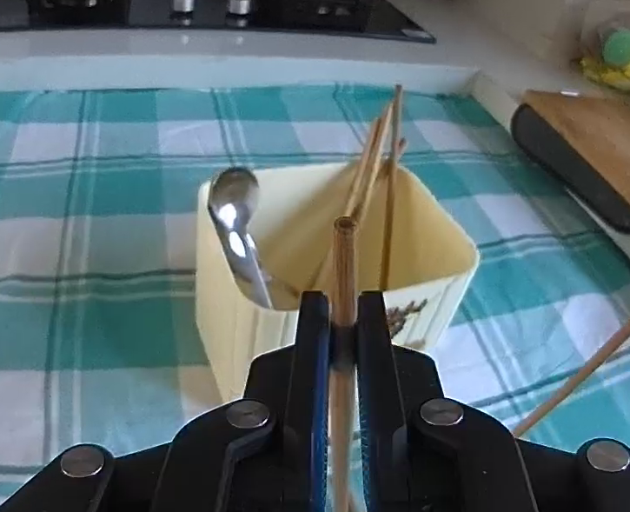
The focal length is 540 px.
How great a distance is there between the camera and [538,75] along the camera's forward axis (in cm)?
83.1

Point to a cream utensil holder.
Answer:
[247, 317]

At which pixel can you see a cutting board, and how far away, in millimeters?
[620, 161], 585 millimeters

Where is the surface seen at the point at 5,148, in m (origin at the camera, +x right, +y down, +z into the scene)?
(-0.350, -0.108, 0.525)

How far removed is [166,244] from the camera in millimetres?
470

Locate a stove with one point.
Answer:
[203,0]

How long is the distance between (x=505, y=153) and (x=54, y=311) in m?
0.597

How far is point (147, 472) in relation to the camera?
7.7 centimetres

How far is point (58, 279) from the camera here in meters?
0.415

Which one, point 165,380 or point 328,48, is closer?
point 165,380

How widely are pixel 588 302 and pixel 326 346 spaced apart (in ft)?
1.567

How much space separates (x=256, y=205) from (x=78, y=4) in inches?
23.32

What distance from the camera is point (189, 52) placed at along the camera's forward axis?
65.1 centimetres

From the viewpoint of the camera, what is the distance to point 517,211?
0.599 metres

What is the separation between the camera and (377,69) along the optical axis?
2.427 ft

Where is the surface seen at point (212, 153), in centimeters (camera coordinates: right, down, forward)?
(-11.5, -11.3, 58.6)

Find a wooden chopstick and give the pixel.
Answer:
(344, 265)

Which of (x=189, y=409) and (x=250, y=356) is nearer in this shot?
(x=250, y=356)

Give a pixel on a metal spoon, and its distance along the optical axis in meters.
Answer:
(234, 217), 0.355 meters

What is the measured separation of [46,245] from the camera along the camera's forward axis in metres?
0.439

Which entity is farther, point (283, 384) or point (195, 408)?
point (195, 408)

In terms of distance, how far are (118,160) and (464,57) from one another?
1.887 ft
